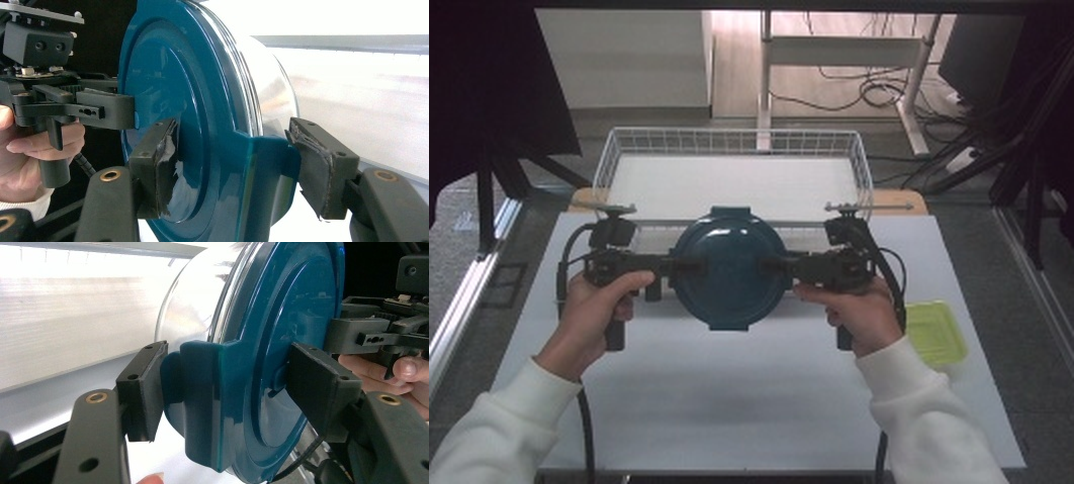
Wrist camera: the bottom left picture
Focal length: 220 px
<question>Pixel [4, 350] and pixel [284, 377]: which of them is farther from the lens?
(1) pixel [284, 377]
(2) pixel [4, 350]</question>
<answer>2</answer>
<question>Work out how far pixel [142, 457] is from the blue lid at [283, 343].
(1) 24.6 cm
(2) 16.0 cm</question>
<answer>1</answer>
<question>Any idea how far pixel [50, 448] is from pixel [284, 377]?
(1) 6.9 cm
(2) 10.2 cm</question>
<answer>2</answer>
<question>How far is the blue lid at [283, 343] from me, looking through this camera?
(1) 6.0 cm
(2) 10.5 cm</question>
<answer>2</answer>
